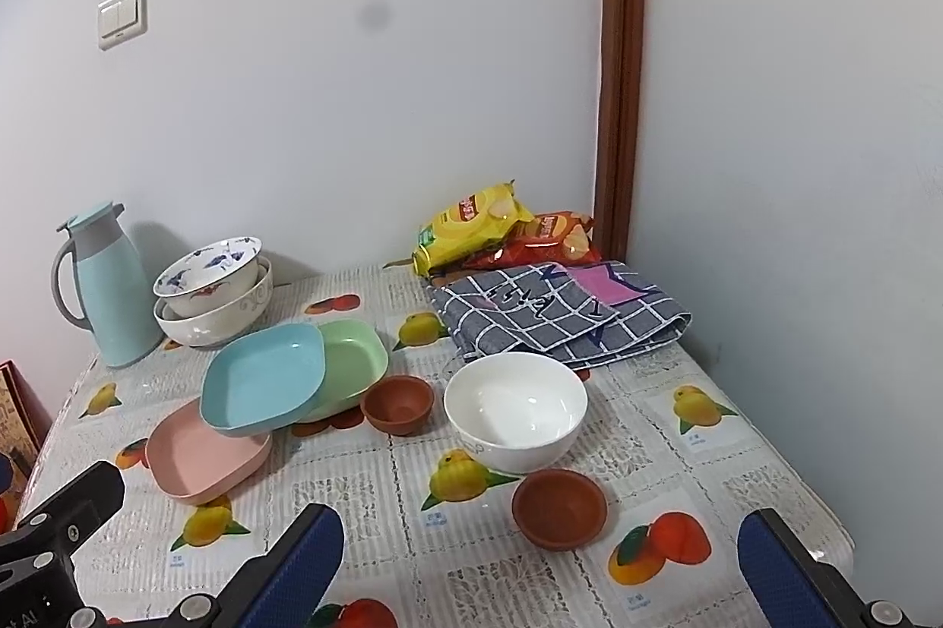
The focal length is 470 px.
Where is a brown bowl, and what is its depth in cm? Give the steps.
Position in the image: (558, 504)
Edge pixels: (512, 509), (606, 509)
Size in pixels = 606 − 512 = 94 px
True size ≈ 7.3 cm
Distance from the camera = focal length × true size ÷ size in pixels = 470 × 7.3 ÷ 94 = 36.5 cm
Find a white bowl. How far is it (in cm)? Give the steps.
Position in the image: (516, 408)
Edge pixels: (457, 431), (584, 388)
Size in pixels = √((584 − 457)² + (431 − 388)²) = 134 px
True size ≈ 11.8 cm
Distance from the camera = focal length × true size ÷ size in pixels = 470 × 11.8 ÷ 134 = 41.4 cm
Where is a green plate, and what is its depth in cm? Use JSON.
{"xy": [355, 357], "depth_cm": 52.5}
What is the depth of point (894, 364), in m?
0.391
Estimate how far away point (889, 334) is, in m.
0.392
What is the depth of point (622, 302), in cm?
57.7
